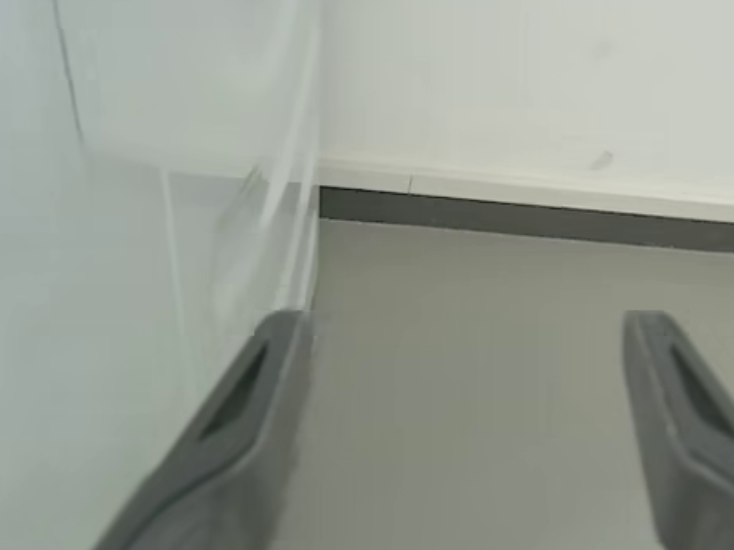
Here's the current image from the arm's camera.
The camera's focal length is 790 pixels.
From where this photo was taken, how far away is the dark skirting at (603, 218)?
roughly 89.7 cm
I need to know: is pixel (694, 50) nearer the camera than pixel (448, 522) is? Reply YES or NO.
NO
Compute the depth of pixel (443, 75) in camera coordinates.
roughly 83.1 cm
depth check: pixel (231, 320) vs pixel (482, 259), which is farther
pixel (482, 259)
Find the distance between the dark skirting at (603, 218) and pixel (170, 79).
roughly 70.8 cm
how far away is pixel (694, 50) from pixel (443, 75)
roughly 25.9 cm
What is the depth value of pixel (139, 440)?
roughly 27.8 cm
